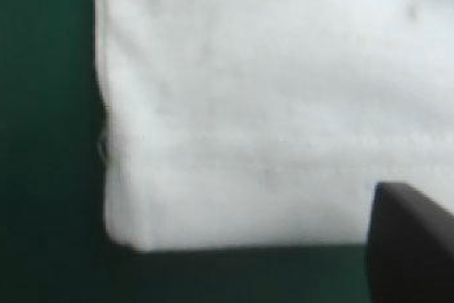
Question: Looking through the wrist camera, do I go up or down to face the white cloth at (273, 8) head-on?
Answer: Up.

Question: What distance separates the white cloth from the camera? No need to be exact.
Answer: 0.14 meters.

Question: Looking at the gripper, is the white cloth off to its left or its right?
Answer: Right.

